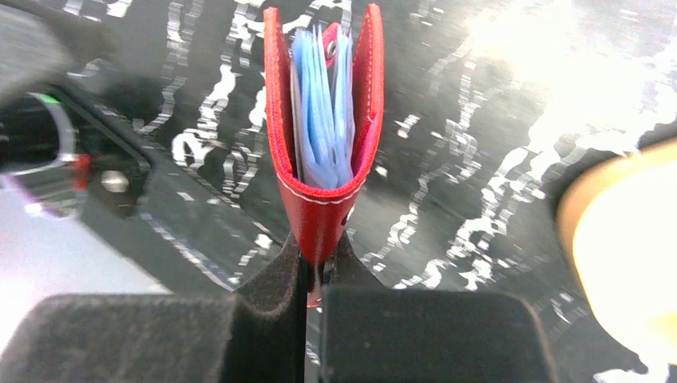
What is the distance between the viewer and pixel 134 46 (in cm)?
26.6

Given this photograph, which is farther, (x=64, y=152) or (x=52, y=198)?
(x=52, y=198)

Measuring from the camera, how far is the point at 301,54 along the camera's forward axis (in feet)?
0.315

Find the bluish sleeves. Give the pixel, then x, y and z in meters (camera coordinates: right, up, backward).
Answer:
(324,120), at (-0.004, 0.019, -0.090)

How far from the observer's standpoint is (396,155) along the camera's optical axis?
23.1 centimetres

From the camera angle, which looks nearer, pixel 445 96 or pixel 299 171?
pixel 299 171

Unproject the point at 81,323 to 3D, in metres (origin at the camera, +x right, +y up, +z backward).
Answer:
(-0.024, -0.012, -0.031)

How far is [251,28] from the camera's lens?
23.5cm

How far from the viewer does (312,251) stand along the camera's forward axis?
0.100 meters

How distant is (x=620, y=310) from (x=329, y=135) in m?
0.204

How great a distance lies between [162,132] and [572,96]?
29.0 cm

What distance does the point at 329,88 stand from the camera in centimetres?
9.4

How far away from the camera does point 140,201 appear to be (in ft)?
1.018

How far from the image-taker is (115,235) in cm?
33.2

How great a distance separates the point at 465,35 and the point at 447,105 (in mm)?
40

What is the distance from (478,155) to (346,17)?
0.395 ft

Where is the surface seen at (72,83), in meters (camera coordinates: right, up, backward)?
(-0.230, 0.096, -0.295)

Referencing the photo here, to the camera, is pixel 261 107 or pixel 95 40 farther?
pixel 261 107
